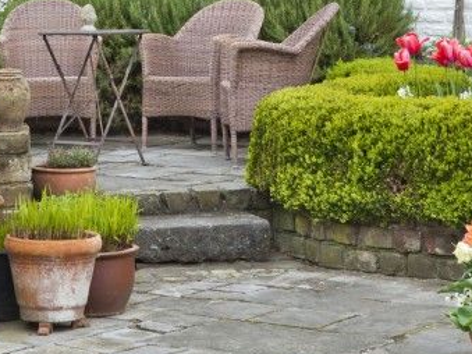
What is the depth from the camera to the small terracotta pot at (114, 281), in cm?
603.1
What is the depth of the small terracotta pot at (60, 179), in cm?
663.7
